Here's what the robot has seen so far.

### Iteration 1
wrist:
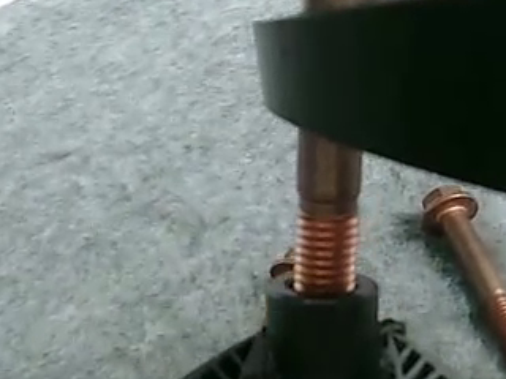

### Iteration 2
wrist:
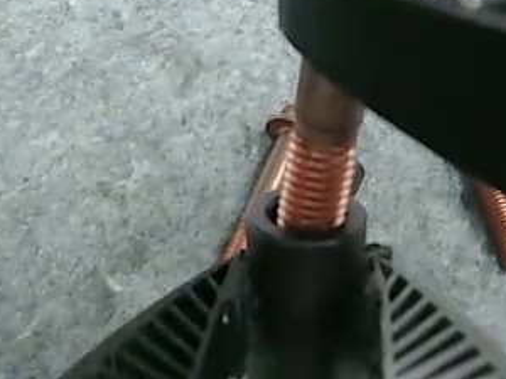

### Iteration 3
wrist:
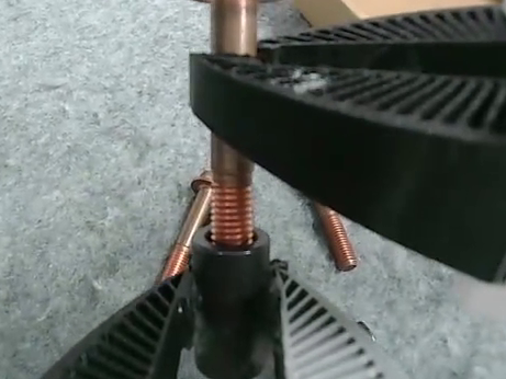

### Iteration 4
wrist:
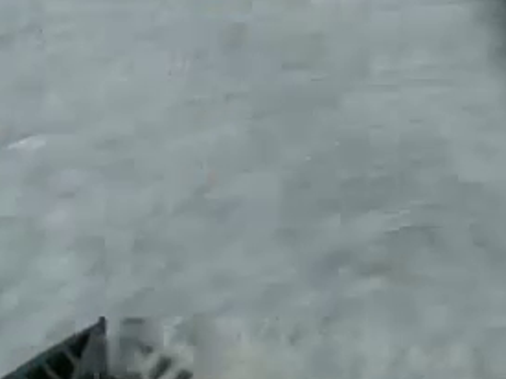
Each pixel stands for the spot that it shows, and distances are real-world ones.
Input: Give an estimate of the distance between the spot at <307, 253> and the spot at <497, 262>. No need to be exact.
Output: Approx. 2 inches
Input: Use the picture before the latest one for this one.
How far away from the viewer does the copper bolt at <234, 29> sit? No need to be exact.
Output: Approx. 4 inches
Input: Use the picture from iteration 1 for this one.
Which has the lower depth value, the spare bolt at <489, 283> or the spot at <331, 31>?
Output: The spot at <331, 31>
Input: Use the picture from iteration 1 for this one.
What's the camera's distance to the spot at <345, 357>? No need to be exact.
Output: Approx. 5 inches
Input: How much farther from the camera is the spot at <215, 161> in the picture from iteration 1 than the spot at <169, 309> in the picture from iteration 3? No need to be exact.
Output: 7 inches
